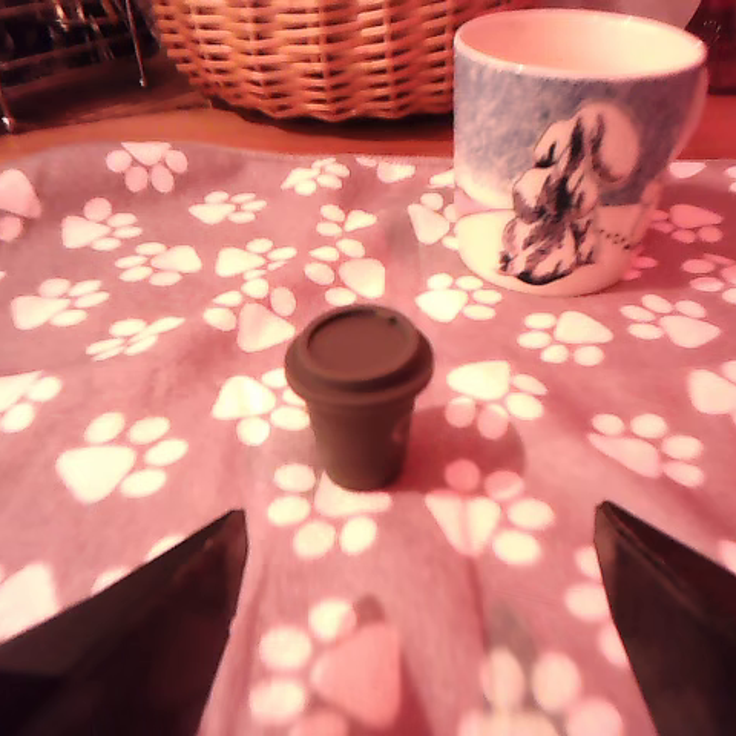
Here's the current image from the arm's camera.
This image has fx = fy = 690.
Operator: width of the coffee capsule? [meters] Answer in JSON.
Robot: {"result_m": 0.031}
Operator: So which is further, the coffee cup or the coffee capsule? Answer in JSON.
Robot: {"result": "coffee cup"}
Operator: What's the span of the coffee capsule along its longest direction? [meters] Answer in JSON.
Robot: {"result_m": 0.046}
